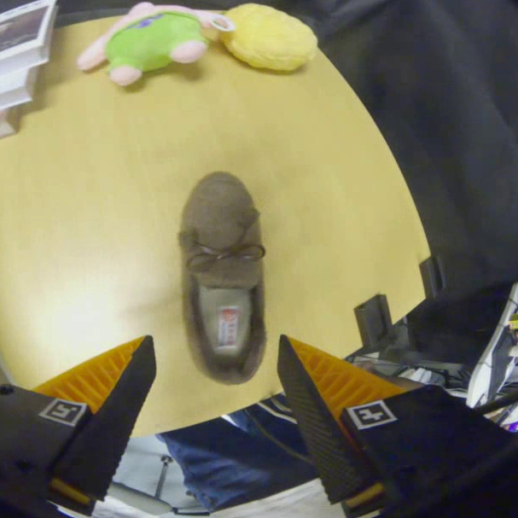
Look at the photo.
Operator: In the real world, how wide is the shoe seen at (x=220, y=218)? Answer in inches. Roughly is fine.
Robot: Looks like 3 inches.
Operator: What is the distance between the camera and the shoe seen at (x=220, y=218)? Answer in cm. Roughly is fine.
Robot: Estimated at 25 centimetres.
